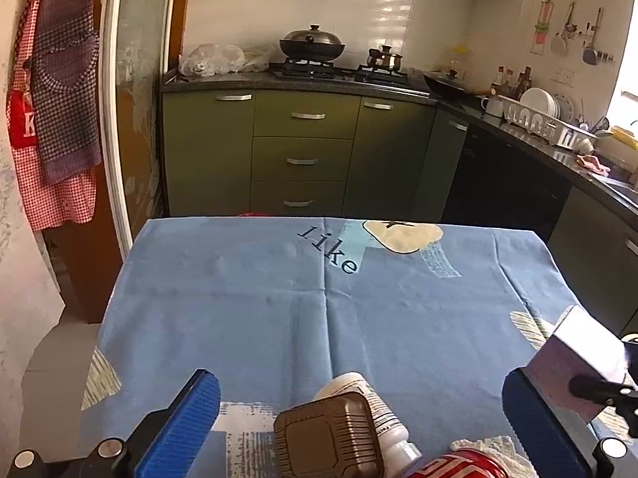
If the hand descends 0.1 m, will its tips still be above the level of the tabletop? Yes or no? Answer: yes
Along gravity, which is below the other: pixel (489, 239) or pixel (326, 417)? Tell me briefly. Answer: It's pixel (489, 239).
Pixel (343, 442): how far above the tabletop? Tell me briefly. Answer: Its height is 0.060 m.
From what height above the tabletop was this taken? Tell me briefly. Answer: The camera is at 0.257 m.
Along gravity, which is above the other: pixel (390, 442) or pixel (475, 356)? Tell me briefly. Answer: Pixel (390, 442) is higher.
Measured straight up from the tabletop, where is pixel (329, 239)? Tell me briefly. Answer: Its height is 0.018 m.
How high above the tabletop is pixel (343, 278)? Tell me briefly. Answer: Its height is 0.000 m.
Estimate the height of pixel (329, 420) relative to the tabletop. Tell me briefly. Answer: It's 0.061 m up.
